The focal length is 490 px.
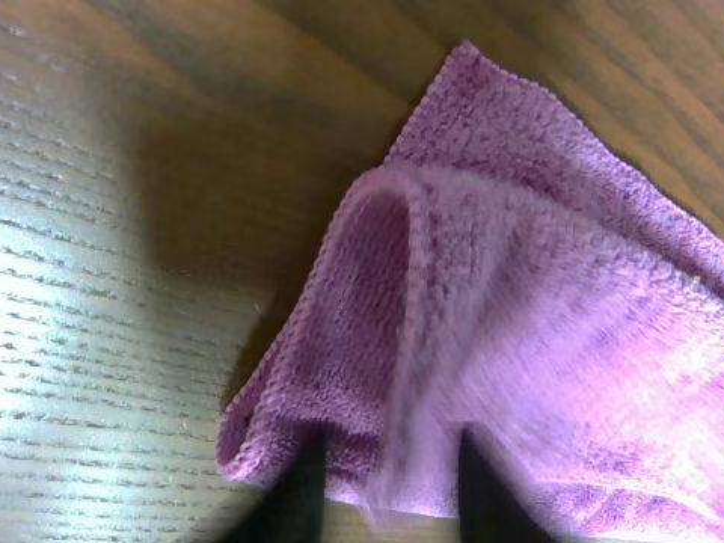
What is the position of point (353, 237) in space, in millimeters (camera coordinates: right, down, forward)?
(-2, -8, 113)

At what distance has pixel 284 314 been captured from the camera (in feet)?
0.392

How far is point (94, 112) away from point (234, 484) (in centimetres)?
9.5

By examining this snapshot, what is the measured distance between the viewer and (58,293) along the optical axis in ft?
0.330

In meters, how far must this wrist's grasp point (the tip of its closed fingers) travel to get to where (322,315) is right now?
0.034

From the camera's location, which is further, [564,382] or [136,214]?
[564,382]

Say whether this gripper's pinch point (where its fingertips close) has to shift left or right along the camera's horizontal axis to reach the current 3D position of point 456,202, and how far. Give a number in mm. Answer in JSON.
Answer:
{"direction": "right", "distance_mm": 18}

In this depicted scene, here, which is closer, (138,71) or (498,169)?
(138,71)

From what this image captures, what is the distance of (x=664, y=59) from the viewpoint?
13.6cm

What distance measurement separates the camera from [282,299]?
118 mm

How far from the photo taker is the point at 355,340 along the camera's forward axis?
0.119 meters

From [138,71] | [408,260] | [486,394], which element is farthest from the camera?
[486,394]

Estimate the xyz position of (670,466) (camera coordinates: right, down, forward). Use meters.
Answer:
(0.126, 0.080, 0.192)

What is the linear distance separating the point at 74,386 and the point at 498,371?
0.348 ft

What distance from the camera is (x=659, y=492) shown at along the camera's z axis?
0.195 metres

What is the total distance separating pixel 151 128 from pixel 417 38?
6.0 centimetres

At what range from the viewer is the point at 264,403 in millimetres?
118

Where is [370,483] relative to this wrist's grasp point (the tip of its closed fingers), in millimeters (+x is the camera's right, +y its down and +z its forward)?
(-2, 24, 39)

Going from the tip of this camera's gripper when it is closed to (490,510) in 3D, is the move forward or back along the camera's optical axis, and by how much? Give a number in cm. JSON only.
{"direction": "back", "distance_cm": 2.8}

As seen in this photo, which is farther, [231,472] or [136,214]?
[231,472]

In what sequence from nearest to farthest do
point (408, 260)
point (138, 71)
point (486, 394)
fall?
point (138, 71) < point (408, 260) < point (486, 394)

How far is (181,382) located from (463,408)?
0.249 ft

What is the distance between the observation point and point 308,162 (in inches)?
4.32

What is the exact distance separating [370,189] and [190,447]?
3.02 inches

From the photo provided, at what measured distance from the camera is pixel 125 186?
9.9 cm

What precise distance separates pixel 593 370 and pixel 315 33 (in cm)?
13.0

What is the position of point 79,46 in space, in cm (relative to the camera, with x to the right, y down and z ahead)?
(-5.0, -4.0, 8.9)
